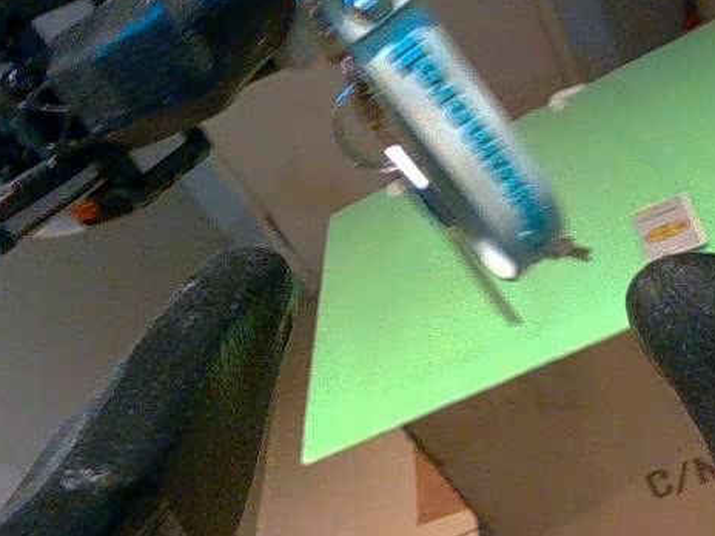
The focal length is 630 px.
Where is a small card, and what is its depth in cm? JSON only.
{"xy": [669, 227], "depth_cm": 57.0}
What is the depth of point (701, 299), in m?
0.084
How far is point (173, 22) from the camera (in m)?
0.146
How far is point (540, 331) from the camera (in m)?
0.564
